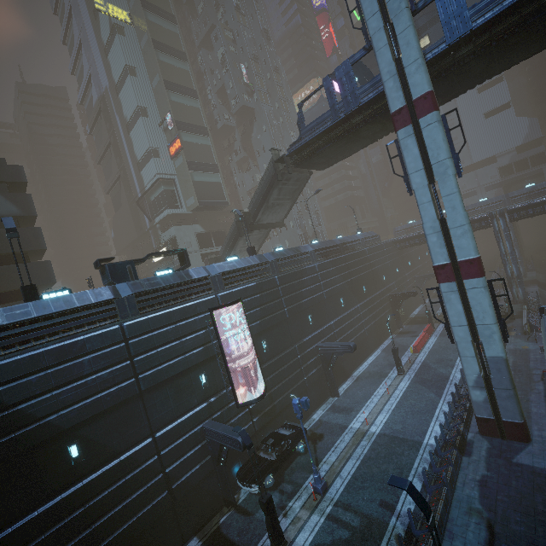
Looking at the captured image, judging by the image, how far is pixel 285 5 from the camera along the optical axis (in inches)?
2813

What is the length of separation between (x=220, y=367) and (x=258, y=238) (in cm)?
1740

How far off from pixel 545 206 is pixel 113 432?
44867 mm

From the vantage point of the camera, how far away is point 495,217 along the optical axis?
118 feet

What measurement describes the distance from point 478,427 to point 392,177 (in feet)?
243

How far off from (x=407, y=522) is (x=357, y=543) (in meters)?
2.43

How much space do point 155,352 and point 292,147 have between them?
58.6 ft

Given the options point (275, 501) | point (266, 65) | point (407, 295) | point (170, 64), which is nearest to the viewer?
point (275, 501)

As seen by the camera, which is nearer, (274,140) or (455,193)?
(455,193)

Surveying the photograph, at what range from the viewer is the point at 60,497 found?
11.2 metres

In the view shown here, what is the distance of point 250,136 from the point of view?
52312mm

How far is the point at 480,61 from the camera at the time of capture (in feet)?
48.1

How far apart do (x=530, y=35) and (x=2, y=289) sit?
37140mm

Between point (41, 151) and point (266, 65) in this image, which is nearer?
point (266, 65)

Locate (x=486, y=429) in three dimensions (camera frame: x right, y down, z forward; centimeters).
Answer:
(1209, 886, 1545)

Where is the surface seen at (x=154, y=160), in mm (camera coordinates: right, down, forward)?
(-16677, -15834, 38531)

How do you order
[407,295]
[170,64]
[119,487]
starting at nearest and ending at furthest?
1. [119,487]
2. [407,295]
3. [170,64]

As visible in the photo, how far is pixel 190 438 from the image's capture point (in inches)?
601

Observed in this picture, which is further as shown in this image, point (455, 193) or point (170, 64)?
point (170, 64)

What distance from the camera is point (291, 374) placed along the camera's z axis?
72.2ft

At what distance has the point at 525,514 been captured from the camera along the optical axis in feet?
36.7

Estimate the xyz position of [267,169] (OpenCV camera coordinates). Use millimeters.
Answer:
(-497, -9285, 24453)

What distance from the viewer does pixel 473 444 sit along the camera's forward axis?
15.3m
